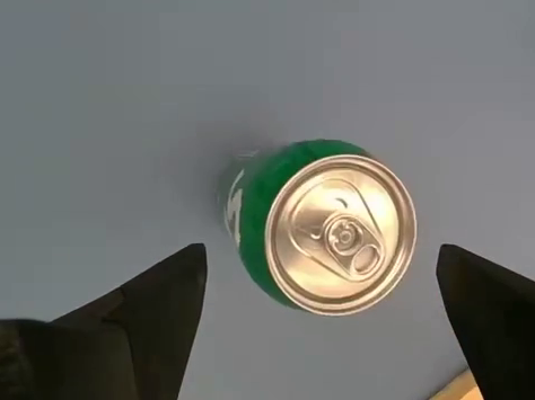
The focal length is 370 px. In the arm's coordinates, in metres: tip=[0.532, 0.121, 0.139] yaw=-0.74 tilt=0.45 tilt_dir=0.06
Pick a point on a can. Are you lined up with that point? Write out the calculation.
Can: at (323, 224)
Spot straight below the gripper: (324, 261)
Gap right in the image ≈ -0.002 m
Gap up in the image ≈ 0.011 m
Image right, in the arm's axes = (cos(yaw), sin(yaw)) = (cos(-0.74), sin(-0.74)) = (0.738, -0.674)
Image up, in the arm's axes = (-sin(yaw), cos(yaw)) = (0.674, 0.738)
Move = gap right · image right + gap up · image up = -0.002 · (0.738, -0.674) + 0.011 · (0.674, 0.738) = (0.006, 0.009) m
Target = tip + move = (0.532, 0.121) + (0.006, 0.009) = (0.538, 0.130) m
Length of the move = √(0.006² + 0.009²) = 0.011 m
Lined up (within 0.02 m)? 0.011 < 0.02, so yes
